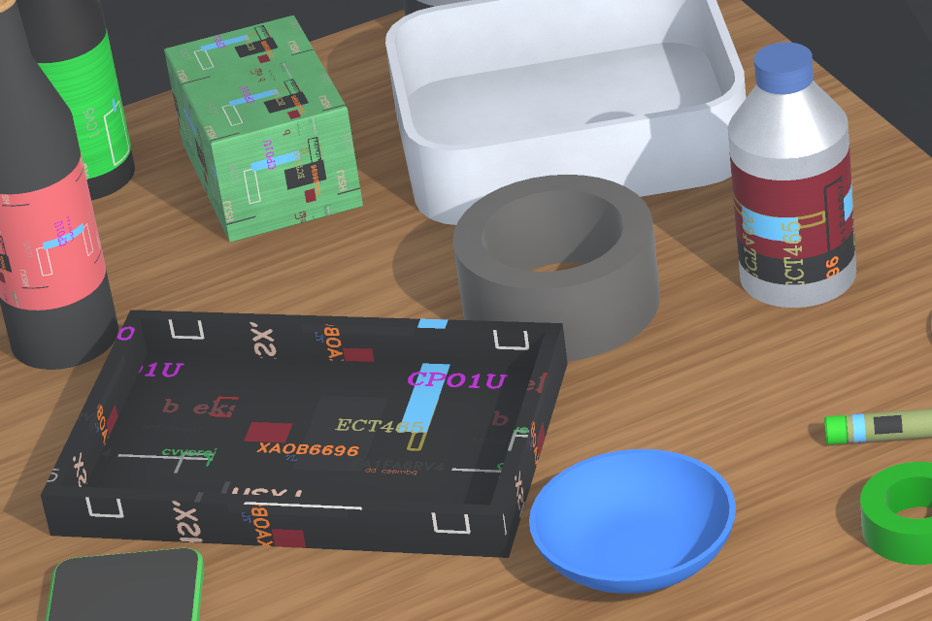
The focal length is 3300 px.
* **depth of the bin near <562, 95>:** 1.96 m.
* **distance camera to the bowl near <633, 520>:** 1.63 m.
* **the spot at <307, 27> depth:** 3.32 m.
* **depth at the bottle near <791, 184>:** 1.72 m.
